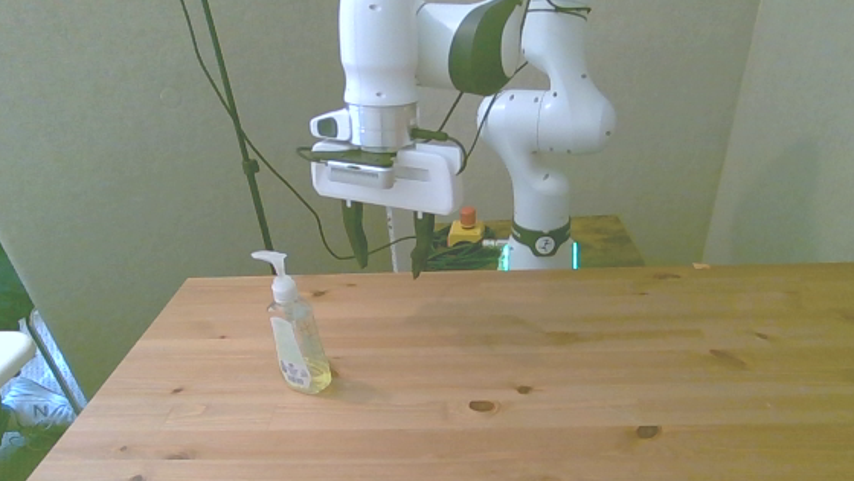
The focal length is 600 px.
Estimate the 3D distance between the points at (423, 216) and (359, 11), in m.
0.234
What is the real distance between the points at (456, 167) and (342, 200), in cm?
17.1
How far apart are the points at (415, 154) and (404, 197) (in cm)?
5.6
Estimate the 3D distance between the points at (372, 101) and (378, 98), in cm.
0.8
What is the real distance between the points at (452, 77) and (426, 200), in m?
0.145
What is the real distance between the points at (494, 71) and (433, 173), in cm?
13.3
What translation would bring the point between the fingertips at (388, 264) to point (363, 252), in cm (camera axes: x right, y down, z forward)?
-3.5, -1.8, 1.2
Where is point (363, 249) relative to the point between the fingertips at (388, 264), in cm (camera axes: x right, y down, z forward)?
-3.5, -2.2, 1.0
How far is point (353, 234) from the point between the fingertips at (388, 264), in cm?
6.2
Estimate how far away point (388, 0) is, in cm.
62.2
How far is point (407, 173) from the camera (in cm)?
71.9
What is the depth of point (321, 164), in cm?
76.0
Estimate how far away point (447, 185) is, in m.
0.702
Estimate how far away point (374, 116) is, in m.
0.673
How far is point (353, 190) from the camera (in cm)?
75.9
